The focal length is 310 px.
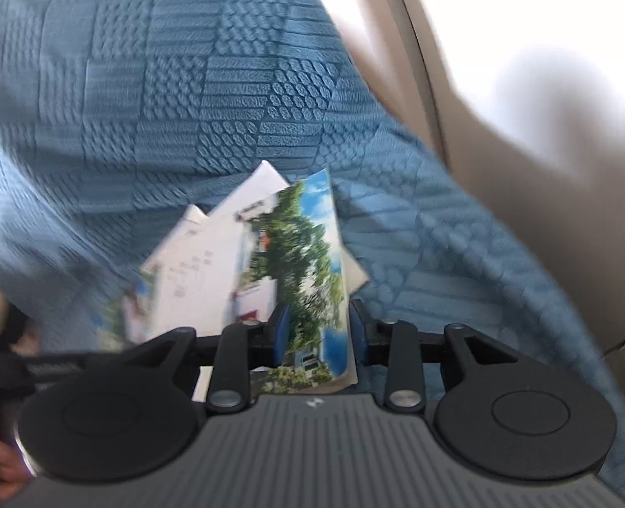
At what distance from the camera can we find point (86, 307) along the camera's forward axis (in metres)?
0.325

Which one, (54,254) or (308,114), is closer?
(308,114)

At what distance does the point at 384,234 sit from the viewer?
0.570 ft

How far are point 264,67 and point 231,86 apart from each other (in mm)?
29

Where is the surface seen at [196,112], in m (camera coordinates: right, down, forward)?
(-0.094, -0.112, 0.215)

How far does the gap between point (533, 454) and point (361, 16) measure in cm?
35.6

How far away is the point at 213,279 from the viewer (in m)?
0.213

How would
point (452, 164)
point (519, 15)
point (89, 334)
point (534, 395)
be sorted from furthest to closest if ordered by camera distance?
point (452, 164) → point (89, 334) → point (519, 15) → point (534, 395)

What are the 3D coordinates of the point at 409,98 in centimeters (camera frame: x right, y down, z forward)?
(11.7, -18.6, 32.3)

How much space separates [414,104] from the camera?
0.327 m

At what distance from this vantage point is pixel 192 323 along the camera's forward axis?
0.637 feet

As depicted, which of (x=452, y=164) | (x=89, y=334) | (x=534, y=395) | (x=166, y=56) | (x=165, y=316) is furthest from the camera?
(x=452, y=164)

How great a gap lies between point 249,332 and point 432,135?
38.0 cm

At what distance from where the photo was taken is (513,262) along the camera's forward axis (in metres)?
0.127

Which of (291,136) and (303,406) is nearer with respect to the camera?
(303,406)

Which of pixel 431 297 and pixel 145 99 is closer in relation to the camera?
pixel 431 297

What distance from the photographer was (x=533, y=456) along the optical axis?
0.035 metres

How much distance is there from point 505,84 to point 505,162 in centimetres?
9.4

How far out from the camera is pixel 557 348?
97 millimetres

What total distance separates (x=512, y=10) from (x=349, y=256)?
0.609 feet

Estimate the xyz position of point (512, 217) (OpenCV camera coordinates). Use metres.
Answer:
(0.223, -0.039, 0.288)

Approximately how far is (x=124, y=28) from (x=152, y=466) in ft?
0.870

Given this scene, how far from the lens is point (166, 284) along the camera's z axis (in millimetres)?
253
